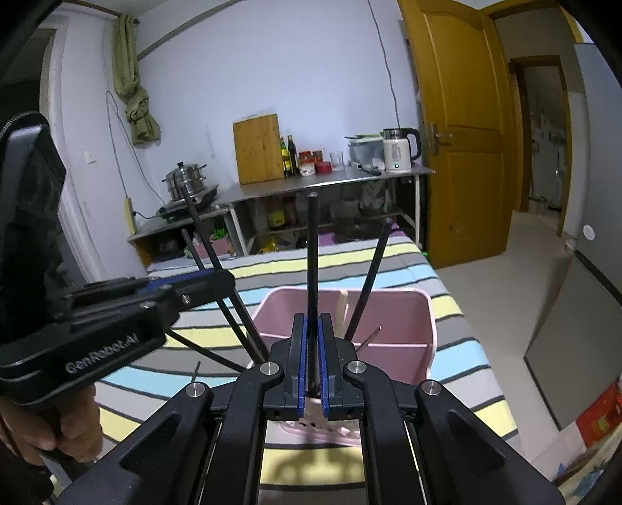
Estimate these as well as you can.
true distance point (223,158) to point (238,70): 64.3 cm
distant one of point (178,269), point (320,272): Point (178,269)
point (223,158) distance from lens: 145.8 cm
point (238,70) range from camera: 115.8 cm
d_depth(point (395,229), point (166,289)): 129.6 cm
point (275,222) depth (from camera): 154.0 cm
